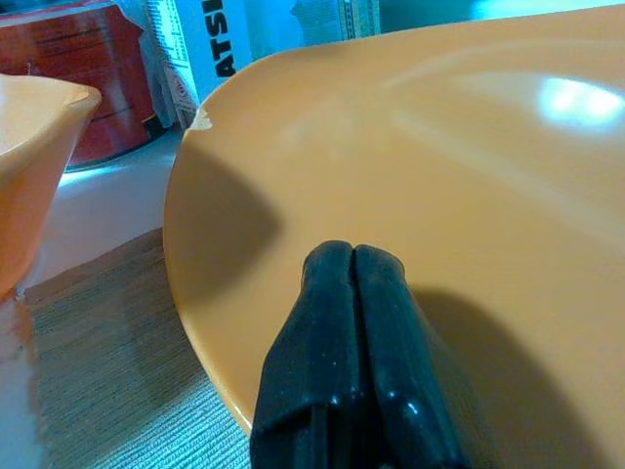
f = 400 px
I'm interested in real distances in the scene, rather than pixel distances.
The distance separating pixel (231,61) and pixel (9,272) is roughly 15.8 cm.
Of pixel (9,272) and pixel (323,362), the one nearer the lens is pixel (323,362).
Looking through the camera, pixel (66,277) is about 14.5 cm away.
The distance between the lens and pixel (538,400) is 8.5 cm.
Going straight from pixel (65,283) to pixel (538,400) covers 15.1 cm.
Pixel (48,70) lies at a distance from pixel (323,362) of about 23.5 cm.
